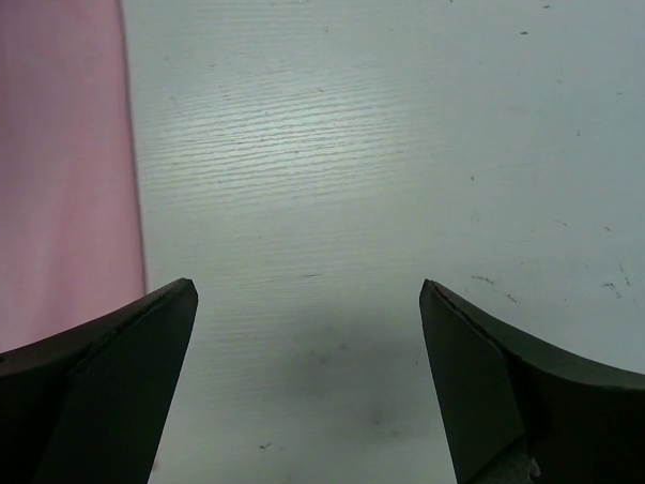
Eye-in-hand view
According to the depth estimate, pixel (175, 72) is 26.8 cm from the camera.
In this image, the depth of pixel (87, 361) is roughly 8.2 cm.
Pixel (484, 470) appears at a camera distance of 9.2 cm.
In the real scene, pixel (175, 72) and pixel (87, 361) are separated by 23.3 cm, point to point.
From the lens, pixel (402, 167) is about 27.1 cm away.
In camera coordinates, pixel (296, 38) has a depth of 26.7 cm.
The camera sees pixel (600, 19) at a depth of 26.6 cm.
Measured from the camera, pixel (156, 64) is 26.7 cm away.
